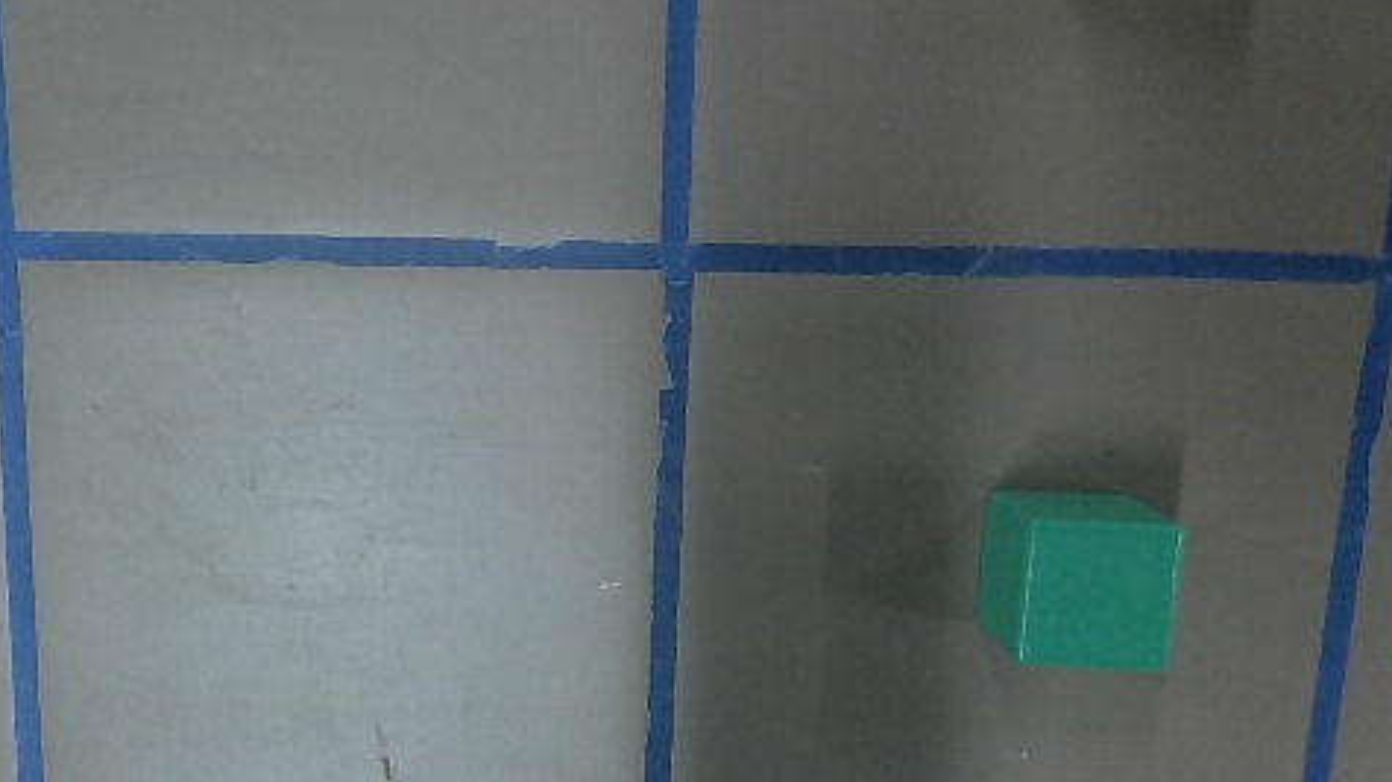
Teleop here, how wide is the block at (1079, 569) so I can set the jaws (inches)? 2.4 inches
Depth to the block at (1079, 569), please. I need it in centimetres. 43.2 centimetres
